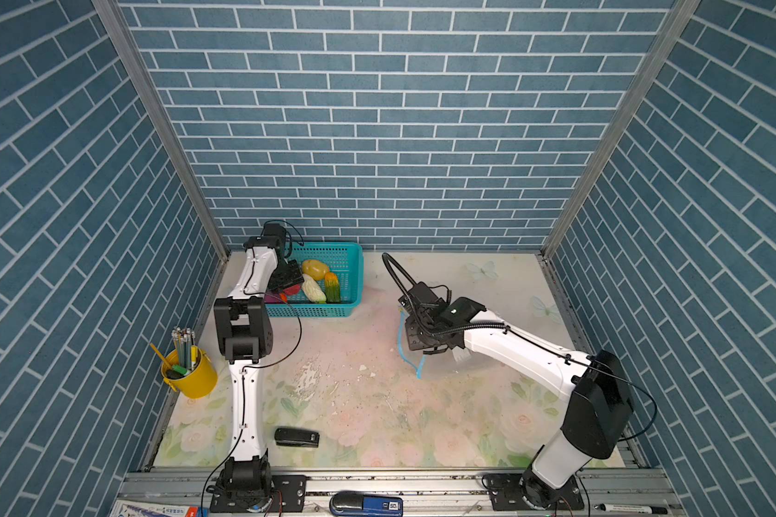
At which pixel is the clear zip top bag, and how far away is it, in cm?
(425, 363), 81.4 cm
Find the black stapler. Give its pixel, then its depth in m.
(285, 436), 0.799 m
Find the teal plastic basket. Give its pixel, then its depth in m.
(346, 260), 1.144 m
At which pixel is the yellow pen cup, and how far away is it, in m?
(198, 384), 0.835 m
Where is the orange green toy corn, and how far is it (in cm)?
(331, 284), 107.4 cm
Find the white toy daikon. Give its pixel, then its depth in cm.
(313, 293), 106.4 cm
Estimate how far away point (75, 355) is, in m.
0.639
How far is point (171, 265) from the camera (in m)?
0.957
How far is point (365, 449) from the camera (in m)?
0.816
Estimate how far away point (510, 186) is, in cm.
106.4
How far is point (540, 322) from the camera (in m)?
1.056
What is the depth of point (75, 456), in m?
0.642
